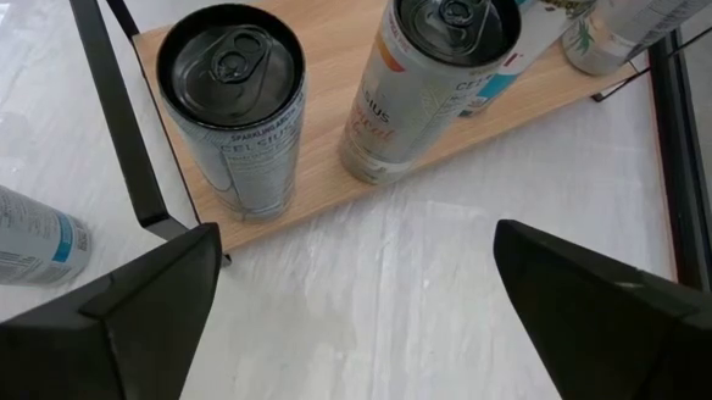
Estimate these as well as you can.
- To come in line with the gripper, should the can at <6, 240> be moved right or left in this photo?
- right
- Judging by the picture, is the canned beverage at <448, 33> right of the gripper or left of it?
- right
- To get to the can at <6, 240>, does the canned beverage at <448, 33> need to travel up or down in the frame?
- down
